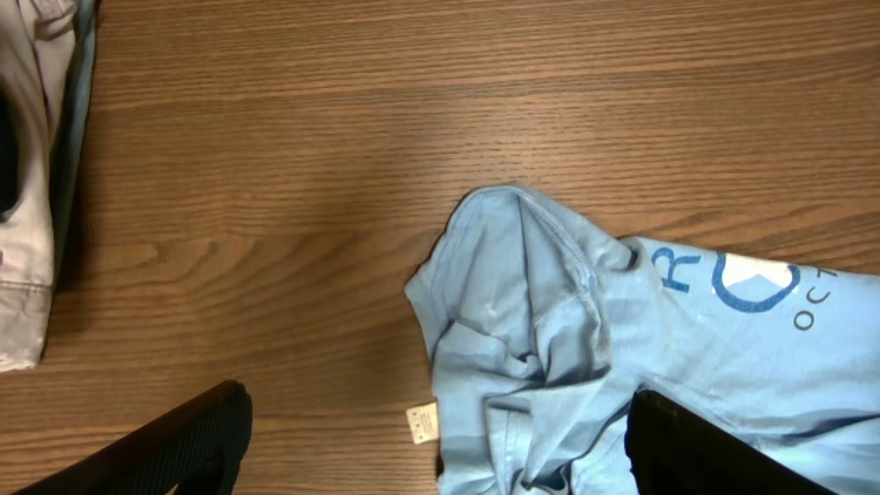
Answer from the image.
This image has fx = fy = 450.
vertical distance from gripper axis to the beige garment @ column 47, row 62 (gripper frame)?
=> On the wrist cam picture, the beige garment is away from where the fingers aim, vertically, by 57 millimeters up.
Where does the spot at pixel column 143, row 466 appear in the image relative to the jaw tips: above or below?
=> In the image, the spot at pixel column 143, row 466 is below the jaw tips.
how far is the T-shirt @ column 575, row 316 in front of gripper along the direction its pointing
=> The forward offset of the T-shirt @ column 575, row 316 from the gripper's fingertips along the approach axis is 163 millimeters.
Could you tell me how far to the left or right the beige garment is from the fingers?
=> The lateral shift required before the jaws line up with the beige garment is 218 millimeters to the left.
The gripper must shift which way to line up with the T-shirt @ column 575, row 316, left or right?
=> Relative to the gripper, the T-shirt @ column 575, row 316 is on the right.
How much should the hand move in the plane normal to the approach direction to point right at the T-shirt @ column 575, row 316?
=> Aligning the claw with the T-shirt @ column 575, row 316 in the tool frame takes 84 millimeters to the right and 90 millimeters down.
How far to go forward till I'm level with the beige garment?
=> The along-axis distance from the fingertips to the beige garment works out to 194 millimeters.
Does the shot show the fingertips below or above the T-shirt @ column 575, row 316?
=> In the shot, the fingertips are below the T-shirt @ column 575, row 316.
